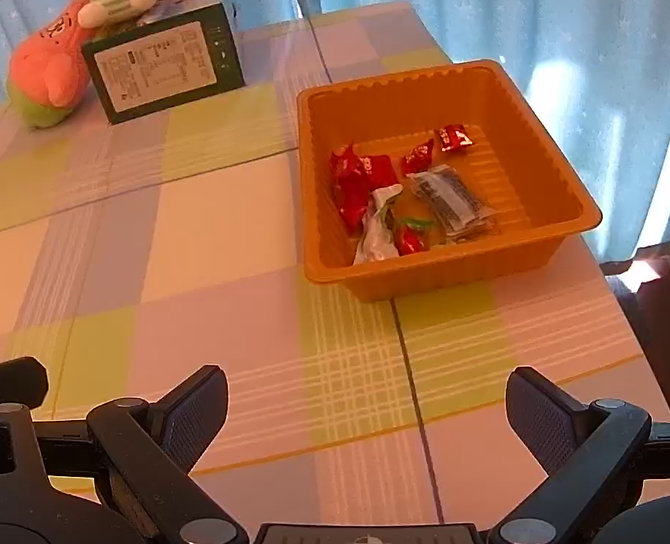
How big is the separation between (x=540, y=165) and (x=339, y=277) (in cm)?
20.4

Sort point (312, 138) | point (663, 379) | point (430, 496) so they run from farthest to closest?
1. point (663, 379)
2. point (312, 138)
3. point (430, 496)

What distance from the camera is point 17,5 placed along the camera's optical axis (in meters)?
0.934

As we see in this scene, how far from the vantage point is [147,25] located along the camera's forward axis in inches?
24.68

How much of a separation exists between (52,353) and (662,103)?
42.25 inches

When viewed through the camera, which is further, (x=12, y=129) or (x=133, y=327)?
(x=12, y=129)

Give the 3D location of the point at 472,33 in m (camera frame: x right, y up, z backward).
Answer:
(0.250, 0.439, -0.918)

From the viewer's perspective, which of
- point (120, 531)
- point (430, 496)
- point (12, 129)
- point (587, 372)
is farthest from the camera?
point (12, 129)

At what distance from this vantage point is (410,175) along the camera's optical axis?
492mm

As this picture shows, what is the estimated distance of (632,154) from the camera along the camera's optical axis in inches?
39.36

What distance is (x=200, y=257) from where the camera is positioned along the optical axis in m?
0.500

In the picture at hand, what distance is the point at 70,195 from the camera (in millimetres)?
614

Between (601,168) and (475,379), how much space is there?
889 millimetres

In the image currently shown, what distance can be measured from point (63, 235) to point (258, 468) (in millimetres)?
373

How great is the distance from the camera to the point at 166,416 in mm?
97

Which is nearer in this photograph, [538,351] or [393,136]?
[538,351]

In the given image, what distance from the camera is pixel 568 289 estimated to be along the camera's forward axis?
0.401 metres

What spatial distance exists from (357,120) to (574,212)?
263mm

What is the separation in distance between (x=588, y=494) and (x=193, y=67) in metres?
0.720

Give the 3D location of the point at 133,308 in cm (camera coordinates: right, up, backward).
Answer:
(-18.1, -3.4, -47.1)

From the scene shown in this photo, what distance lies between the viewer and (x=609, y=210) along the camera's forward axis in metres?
1.125

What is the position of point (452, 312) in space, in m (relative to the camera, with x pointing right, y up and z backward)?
(0.089, -0.031, -0.409)
